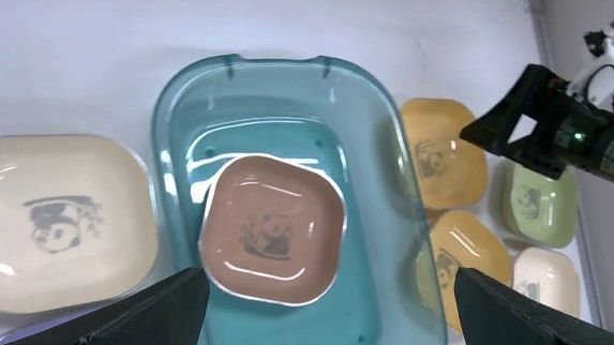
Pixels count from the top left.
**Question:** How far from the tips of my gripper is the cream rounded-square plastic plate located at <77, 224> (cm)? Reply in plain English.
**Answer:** The distance from the fingertips to the cream rounded-square plastic plate located at <77, 224> is 32.4 cm.

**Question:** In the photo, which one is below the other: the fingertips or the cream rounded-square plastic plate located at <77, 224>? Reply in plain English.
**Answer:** The fingertips appear below the cream rounded-square plastic plate located at <77, 224> in the photo.

